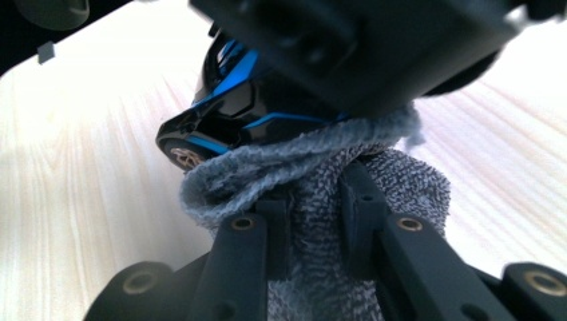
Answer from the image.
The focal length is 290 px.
- estimated 3D distance, the grey cloth near [314, 175] to the spot at [106, 58] (centimeters): 35.9
- the grey cloth near [314, 175] distance from viewpoint (centimeters): 8.2
- sensor-to-spot at [118, 221] distance (centimeters): 20.6
- camera-to-spot at [371, 257] distance (centimeters): 7.3
- deeper object, the spot at [175, 142] vs the spot at [16, 281]: spot at [16, 281]
- the spot at [106, 58] depth estimate (centimeters): 33.9
